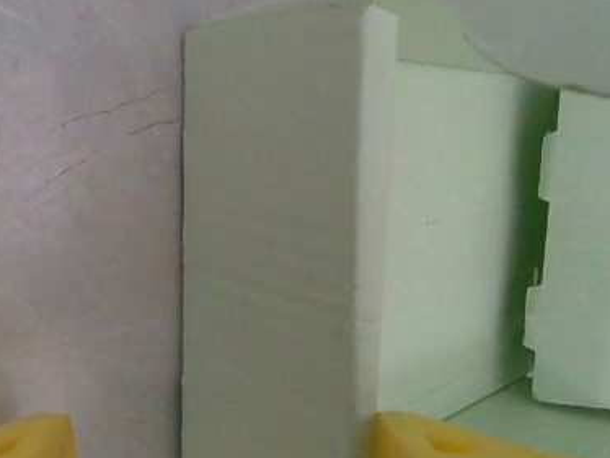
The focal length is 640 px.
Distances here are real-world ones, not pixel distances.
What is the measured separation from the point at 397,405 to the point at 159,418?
7.3 centimetres

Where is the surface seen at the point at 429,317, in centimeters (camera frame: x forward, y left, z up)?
(17.2, -3.1, -2.2)

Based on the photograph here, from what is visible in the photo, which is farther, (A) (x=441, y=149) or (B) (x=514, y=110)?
(B) (x=514, y=110)

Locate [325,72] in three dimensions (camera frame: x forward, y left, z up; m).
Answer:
(0.085, -0.003, 0.021)

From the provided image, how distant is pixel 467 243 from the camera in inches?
7.12

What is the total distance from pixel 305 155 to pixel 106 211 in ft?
0.115

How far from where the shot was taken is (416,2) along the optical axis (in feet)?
0.343

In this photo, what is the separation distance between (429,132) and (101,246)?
3.57 inches

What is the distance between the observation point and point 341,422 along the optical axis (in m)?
0.091

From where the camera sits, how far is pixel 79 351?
10.1 centimetres

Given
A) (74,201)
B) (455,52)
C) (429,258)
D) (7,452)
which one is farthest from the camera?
(429,258)

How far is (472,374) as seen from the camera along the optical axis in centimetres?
19.3

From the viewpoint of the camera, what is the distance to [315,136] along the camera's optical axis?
88 mm

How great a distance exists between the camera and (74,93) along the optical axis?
0.094 meters

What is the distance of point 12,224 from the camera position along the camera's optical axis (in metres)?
0.089

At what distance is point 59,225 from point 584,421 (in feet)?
0.541

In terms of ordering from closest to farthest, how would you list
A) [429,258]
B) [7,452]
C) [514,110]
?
[7,452]
[429,258]
[514,110]

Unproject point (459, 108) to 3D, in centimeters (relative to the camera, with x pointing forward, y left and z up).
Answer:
(16.9, -3.9, 3.1)

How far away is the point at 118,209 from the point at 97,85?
0.020 metres

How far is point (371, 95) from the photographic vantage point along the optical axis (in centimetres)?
8.3

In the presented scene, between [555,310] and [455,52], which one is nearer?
[455,52]

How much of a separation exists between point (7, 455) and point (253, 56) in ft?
0.207
